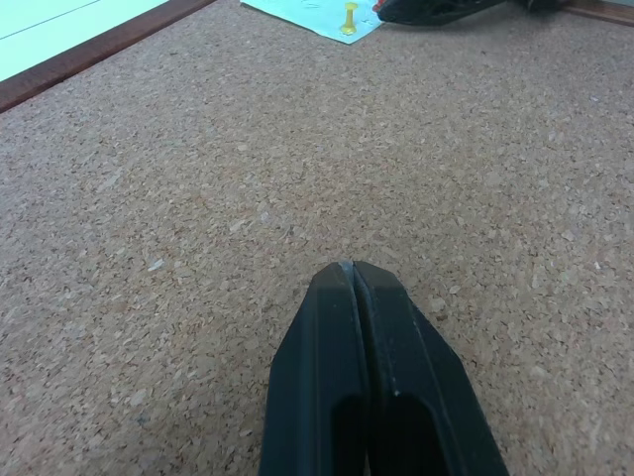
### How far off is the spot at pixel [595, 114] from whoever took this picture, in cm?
Approximately 15 centimeters.

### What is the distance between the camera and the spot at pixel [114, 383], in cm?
The depth is 9 centimeters.

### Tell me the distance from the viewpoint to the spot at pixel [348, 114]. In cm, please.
About 15 centimeters.

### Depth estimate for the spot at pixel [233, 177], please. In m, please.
0.13 meters from the camera.

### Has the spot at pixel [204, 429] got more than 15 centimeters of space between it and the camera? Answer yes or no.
No.

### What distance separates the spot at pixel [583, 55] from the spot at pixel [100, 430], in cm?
It comes to 23 centimeters.

